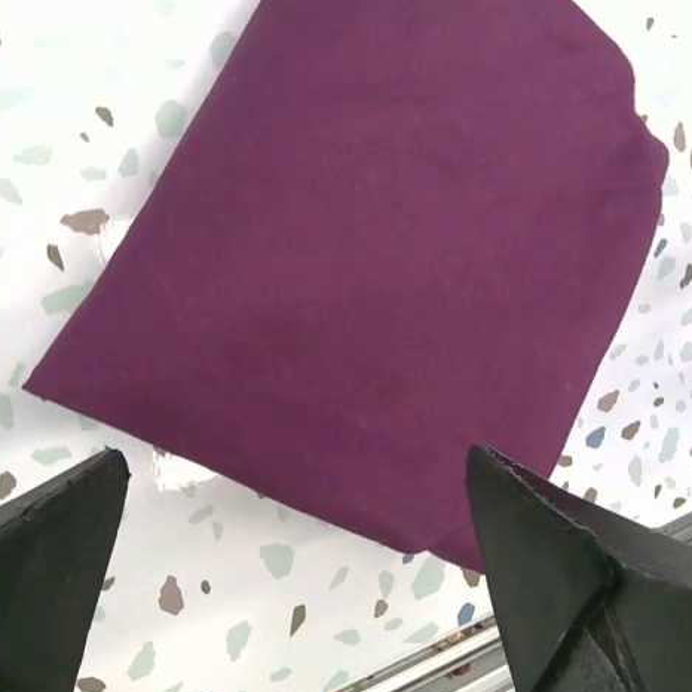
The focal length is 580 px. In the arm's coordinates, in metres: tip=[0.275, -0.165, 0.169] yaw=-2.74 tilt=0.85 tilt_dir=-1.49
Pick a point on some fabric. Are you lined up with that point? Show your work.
Fabric: pixel (373, 273)
Spot straight below the gripper: (222, 405)
Error right in the picture ~ 0.072 m
Error up in the picture ~ 0.059 m
Picture right, in the arm's axes = (cos(yaw), sin(yaw)) = (cos(-2.74), sin(-2.74)) = (-0.920, -0.391)
Picture up, in the arm's axes = (-sin(yaw), cos(yaw)) = (0.391, -0.920)
Move = error right * picture right + error up * picture up = 0.072 * (-0.920, -0.391) + 0.059 * (0.391, -0.920) = (-0.043, -0.082) m
Goal = tip + move = (0.275, -0.165) + (-0.043, -0.082) = (0.232, -0.247) m
Length of the move = sqrt((-0.043)**2 + (-0.082)**2) = 0.093 m
Lined up (within 0.02 m)? 0.093 >= 0.02, so no
